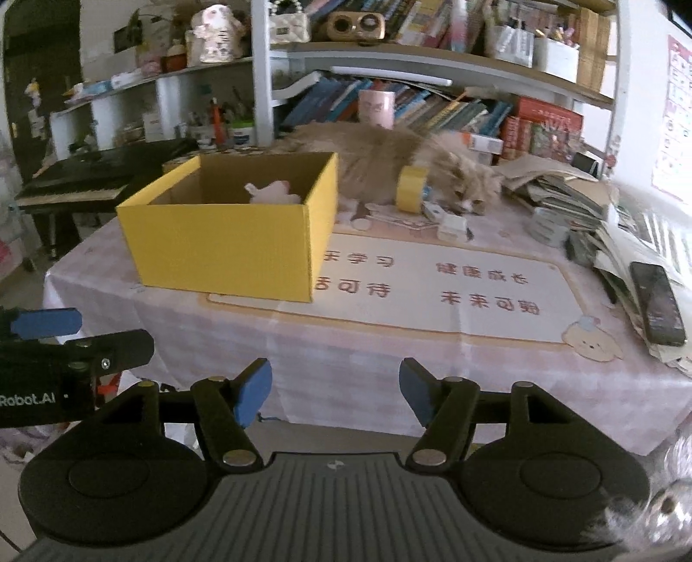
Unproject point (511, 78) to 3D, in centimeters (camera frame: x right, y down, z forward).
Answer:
(48.7, -56.9, 64.4)

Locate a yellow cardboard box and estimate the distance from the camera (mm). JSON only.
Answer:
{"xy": [225, 242], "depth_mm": 323}

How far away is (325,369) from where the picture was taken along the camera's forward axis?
33.7 cm

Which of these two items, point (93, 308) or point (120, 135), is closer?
point (93, 308)

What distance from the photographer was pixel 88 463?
43mm

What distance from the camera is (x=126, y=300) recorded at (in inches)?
14.50

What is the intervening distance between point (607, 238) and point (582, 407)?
32.8cm

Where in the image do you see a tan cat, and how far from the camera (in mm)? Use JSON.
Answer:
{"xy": [416, 160], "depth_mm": 569}

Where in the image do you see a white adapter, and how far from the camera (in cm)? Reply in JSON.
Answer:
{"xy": [452, 227], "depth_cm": 46.7}

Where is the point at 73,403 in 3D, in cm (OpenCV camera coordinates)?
(-9.6, 4.3, 8.4)

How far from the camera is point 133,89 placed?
101.0 cm

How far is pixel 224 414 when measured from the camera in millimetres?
73

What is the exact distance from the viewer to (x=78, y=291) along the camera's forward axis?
1.315ft

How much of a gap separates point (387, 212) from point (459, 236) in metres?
0.137

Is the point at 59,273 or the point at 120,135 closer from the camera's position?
the point at 59,273

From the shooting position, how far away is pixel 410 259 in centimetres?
43.8

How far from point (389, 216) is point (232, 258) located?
1.009ft

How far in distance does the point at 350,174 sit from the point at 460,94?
0.449m

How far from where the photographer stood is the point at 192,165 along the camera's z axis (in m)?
0.461

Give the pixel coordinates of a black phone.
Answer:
[658,303]

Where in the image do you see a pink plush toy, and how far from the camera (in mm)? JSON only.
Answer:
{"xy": [273, 193], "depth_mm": 434}
